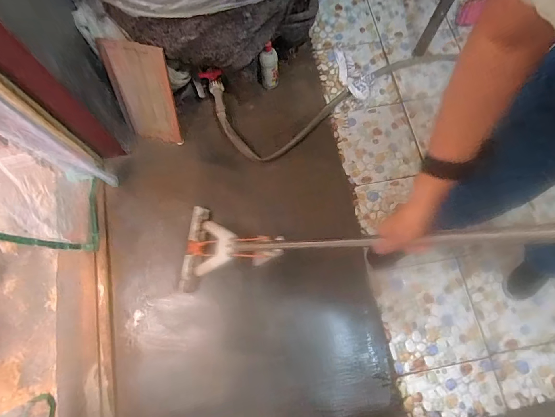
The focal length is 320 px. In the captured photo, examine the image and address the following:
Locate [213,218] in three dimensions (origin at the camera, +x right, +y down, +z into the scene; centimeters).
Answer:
(-20.7, 3.2, 104.4)

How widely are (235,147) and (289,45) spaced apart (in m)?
0.432

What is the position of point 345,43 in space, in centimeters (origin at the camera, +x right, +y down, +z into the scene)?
(27.2, -65.4, 127.1)

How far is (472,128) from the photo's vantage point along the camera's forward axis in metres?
0.374

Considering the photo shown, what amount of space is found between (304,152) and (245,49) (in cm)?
38.2

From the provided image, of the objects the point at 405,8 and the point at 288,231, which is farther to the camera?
the point at 405,8

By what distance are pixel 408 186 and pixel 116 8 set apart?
0.967 m

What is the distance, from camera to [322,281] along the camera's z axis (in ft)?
3.253

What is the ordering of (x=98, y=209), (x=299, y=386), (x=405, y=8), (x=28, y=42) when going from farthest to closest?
(x=405, y=8)
(x=98, y=209)
(x=299, y=386)
(x=28, y=42)

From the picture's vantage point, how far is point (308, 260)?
0.997 meters

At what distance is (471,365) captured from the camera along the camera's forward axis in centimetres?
92.0

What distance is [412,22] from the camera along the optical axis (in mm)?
1339

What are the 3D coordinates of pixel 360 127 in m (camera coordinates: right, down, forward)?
(0.304, -0.295, 1.168)

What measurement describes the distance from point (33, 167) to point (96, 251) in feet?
1.090

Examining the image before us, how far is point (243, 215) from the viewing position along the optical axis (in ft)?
3.468

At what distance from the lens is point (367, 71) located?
4.089 feet

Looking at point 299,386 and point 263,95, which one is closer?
point 299,386

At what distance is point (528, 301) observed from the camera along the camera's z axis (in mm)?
969

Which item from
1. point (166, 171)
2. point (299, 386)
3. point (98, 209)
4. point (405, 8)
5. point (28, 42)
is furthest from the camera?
point (405, 8)

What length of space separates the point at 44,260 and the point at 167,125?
0.590 meters

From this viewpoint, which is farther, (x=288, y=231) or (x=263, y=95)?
(x=263, y=95)

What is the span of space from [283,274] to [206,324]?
27.4 centimetres

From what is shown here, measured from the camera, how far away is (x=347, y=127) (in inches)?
45.83
